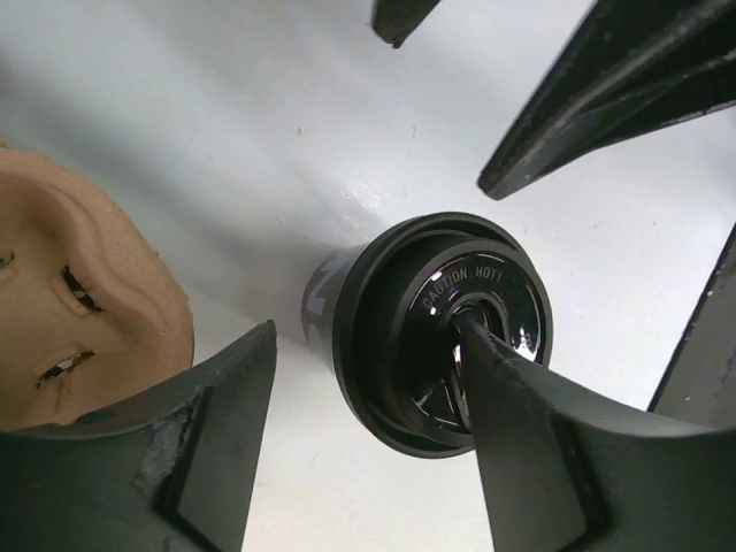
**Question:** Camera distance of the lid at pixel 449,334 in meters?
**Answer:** 0.146 m

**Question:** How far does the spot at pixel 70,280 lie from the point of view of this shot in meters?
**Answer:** 0.173 m

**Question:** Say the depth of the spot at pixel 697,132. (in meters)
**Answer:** 0.360 m

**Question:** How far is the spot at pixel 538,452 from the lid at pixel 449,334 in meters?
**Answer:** 0.067 m

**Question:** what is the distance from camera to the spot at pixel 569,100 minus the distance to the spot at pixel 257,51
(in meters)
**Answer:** -0.128 m

